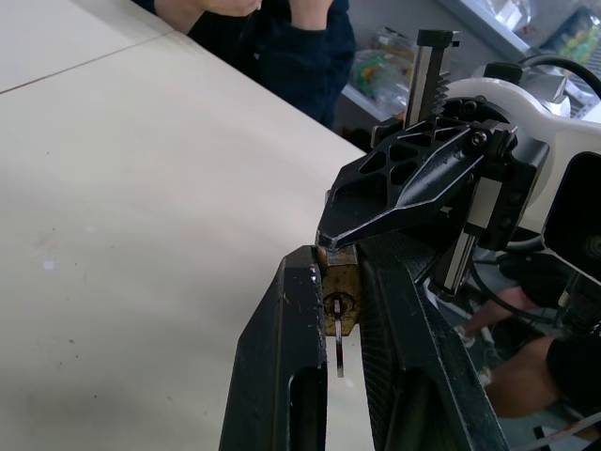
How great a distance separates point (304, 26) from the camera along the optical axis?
1.891 feet

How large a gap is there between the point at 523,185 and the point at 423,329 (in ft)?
0.266

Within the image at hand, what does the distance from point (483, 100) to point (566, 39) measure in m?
1.318

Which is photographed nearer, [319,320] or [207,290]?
[319,320]

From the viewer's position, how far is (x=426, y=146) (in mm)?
120

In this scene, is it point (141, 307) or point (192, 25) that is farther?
point (192, 25)

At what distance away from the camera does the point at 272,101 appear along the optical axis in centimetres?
57.9

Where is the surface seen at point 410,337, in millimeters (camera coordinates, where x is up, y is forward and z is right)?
(-19, 63, 19)

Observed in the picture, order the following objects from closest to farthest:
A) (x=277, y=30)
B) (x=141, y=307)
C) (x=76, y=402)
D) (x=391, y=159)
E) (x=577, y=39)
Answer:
1. (x=391, y=159)
2. (x=76, y=402)
3. (x=141, y=307)
4. (x=277, y=30)
5. (x=577, y=39)

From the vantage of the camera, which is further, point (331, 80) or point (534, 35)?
point (534, 35)

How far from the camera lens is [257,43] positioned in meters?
0.610

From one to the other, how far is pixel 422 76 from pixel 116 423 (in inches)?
6.92

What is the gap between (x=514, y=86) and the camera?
0.460ft

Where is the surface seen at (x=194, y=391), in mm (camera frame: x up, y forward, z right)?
(-78, 175, -50)

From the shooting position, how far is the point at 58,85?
0.294 m

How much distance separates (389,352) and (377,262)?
2.4cm

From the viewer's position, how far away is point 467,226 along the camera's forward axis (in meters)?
0.134

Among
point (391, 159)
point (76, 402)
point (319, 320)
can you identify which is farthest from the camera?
point (76, 402)

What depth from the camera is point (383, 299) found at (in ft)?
0.233

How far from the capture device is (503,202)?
123 mm

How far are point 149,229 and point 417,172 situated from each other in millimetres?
186

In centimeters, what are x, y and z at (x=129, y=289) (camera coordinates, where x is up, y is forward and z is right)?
(-3.4, 19.6, -9.0)

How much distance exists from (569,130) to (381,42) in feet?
3.963
